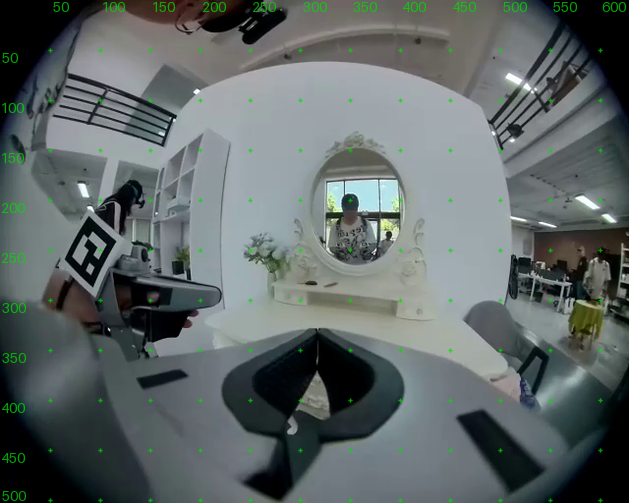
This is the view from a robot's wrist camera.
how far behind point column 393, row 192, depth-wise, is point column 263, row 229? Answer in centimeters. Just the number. 21.8
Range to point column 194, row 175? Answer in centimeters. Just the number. 74.1
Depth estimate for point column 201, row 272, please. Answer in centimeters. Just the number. 85.9
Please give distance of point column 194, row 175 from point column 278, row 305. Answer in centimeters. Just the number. 98.2
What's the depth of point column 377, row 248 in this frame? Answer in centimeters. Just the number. 64.9
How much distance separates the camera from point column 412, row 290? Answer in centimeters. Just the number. 58.2
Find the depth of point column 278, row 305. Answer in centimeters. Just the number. 64.8
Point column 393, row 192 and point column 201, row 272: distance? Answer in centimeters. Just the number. 122.5
